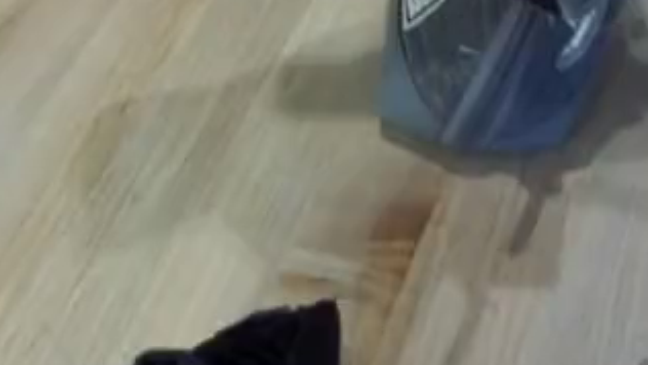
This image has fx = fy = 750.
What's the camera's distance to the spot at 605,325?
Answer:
roughly 25.0 cm
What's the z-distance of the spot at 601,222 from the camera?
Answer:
roughly 27.1 cm
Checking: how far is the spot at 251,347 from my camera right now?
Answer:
roughly 16.6 cm
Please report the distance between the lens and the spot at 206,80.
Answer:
roughly 33.7 cm
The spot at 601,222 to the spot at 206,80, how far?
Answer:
roughly 17.7 cm
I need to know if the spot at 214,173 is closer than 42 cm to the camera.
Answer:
yes
